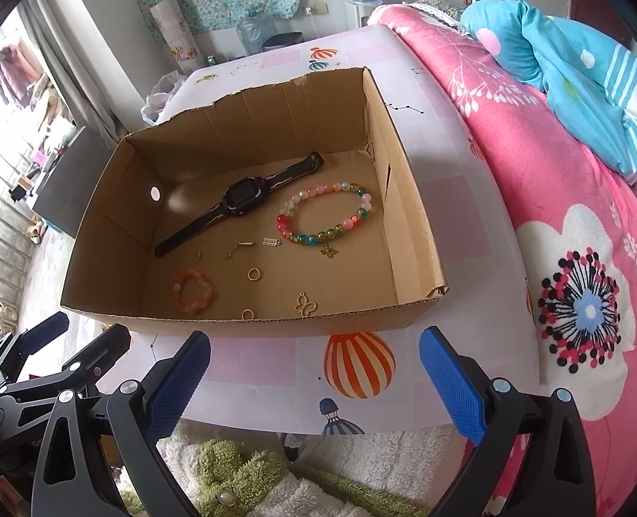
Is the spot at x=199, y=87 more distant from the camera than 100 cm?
no

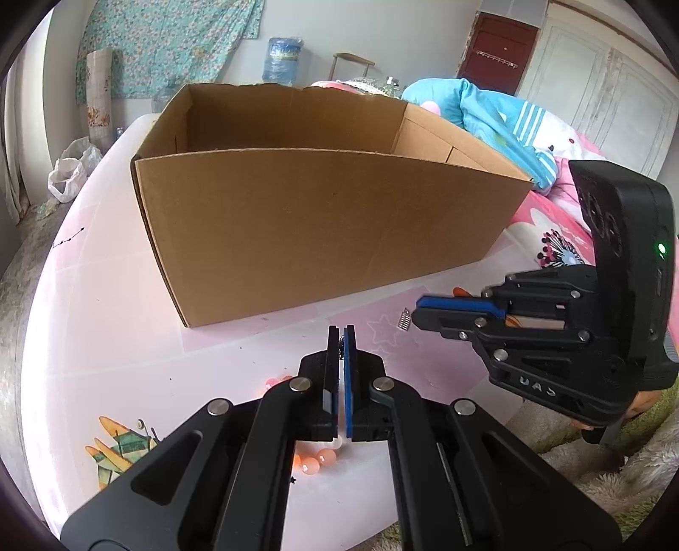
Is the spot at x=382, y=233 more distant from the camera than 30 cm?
no

